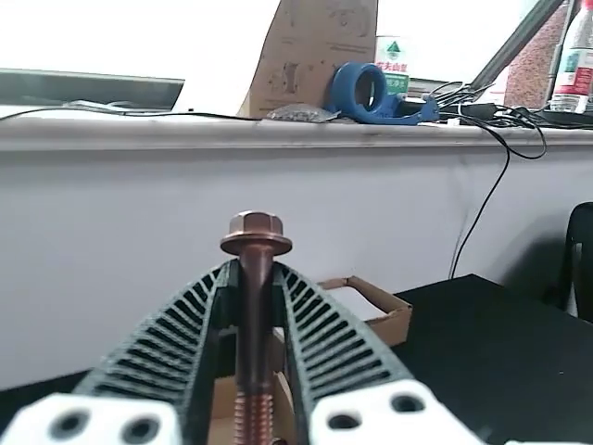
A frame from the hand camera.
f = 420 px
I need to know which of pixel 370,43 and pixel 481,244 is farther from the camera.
Farther: pixel 481,244
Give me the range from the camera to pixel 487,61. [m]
0.997 meters.
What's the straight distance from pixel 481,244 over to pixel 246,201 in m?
About 0.577 meters.
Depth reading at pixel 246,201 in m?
Its depth is about 0.558 meters.
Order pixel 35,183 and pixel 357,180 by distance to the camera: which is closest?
That's pixel 35,183.
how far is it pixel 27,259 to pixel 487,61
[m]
I'd say 1.016 meters.
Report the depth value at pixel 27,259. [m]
0.425 meters.
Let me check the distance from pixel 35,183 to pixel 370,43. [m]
roughly 0.423 meters
